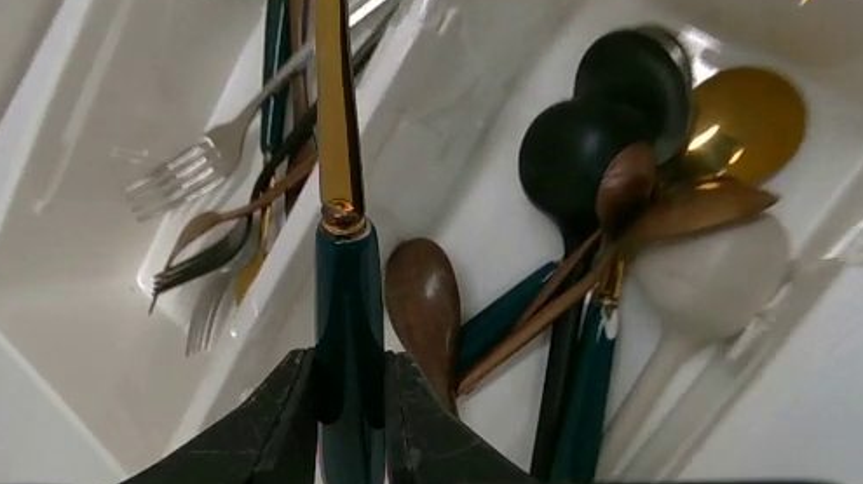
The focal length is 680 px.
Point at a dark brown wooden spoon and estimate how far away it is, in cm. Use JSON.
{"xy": [419, 291], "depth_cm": 26.8}
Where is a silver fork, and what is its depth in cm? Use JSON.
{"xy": [199, 169], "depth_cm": 33.2}
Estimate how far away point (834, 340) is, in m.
0.233
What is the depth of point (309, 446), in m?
0.115
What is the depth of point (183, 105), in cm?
33.1
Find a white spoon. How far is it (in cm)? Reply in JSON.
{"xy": [710, 281], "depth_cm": 21.1}
